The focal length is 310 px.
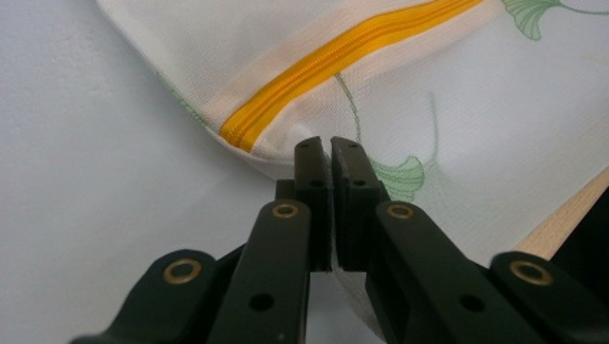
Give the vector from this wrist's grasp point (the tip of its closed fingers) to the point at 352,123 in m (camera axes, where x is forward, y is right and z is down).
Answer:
(0.014, 0.014, -0.014)

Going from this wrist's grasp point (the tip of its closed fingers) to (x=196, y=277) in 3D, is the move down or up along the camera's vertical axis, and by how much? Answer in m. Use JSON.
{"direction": "down", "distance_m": 0.024}

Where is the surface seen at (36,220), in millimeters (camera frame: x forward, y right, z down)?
(102, -89, 16)

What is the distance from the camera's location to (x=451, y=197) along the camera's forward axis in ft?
0.381

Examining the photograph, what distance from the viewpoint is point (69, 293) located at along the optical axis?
3.83 inches

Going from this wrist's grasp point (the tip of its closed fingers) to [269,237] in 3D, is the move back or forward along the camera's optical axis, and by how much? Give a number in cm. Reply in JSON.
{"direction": "back", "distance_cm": 4.3}

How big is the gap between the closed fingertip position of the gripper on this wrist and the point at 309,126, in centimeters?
1.6

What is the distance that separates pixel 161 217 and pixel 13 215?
0.154 ft

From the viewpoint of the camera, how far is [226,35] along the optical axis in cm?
12.2

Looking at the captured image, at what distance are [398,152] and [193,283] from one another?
0.090m

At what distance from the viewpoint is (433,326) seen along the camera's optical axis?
0.049 m

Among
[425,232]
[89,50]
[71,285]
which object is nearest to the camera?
[425,232]

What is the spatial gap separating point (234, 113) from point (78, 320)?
81 mm

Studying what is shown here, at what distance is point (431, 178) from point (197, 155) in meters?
0.088

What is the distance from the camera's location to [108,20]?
0.129 metres

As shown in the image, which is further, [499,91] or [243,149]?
[499,91]

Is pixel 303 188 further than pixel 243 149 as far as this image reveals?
No

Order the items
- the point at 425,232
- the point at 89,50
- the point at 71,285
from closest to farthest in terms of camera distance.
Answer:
the point at 425,232 → the point at 71,285 → the point at 89,50

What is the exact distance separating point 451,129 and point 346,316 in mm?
85

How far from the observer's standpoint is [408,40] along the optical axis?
0.139 m

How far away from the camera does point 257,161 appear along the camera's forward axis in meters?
0.103

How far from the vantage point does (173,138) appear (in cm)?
11.6

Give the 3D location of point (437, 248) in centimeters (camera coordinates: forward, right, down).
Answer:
(6.1, 2.6, 1.5)

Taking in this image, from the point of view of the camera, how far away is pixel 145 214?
107 millimetres

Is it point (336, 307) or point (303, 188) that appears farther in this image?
point (336, 307)

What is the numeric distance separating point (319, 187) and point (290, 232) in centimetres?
1.7

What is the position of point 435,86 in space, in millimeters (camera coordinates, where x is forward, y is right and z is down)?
(136, 58, -38)
